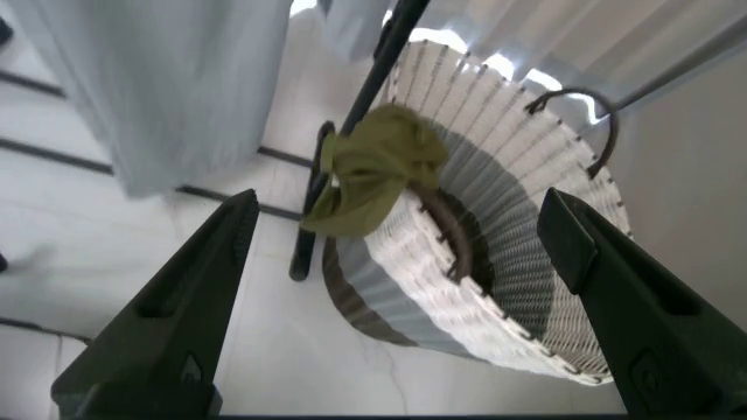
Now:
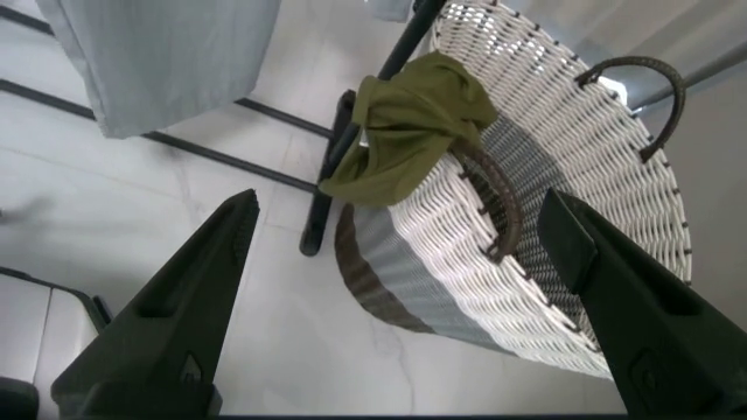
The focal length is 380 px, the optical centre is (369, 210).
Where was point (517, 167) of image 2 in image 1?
[484, 187]
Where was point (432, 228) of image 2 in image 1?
[401, 254]
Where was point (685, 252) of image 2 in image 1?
hidden
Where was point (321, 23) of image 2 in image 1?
[298, 60]
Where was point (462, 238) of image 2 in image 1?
[427, 263]
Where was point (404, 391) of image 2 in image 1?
[397, 400]
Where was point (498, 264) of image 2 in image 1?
[459, 284]
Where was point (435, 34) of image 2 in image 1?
[393, 82]
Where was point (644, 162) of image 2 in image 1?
[592, 179]
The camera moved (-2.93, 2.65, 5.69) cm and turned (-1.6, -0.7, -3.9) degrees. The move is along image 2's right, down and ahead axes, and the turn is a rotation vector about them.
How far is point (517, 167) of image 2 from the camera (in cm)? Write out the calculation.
Same point in image 1: (484, 187)
Lens distortion: small
Corrected for the turn = (484, 187) rotated by (1.6, 0.7, 3.9) degrees = (491, 184)
Disparity in x = 491 - 517 = -26 px
Pixels from centre = 491 - 369 = 122 px
Depth = (focal length * move right - pixels from centre * move ahead) / disparity = (380 * (-2.93) - 122 * 5.69) / (-26) = (-1113.4 - 694.18) / (-26) = -1807.58 / (-26) = 69.5 cm
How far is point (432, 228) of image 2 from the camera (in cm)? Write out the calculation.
Same point in image 1: (401, 254)
Lens distortion: small
Corrected for the turn = (401, 254) rotated by (1.6, 0.7, 3.9) degrees = (403, 246)
Disparity in x = 403 - 432 = -29 px
Pixels from centre = 403 - 369 = 34 px
Depth = (focal length * move right - pixels from centre * move ahead) / disparity = (380 * (-2.93) - 34 * 5.69) / (-29) = (-1113.4 - 193.46) / (-29) = -1306.86 / (-29) = 45.1 cm
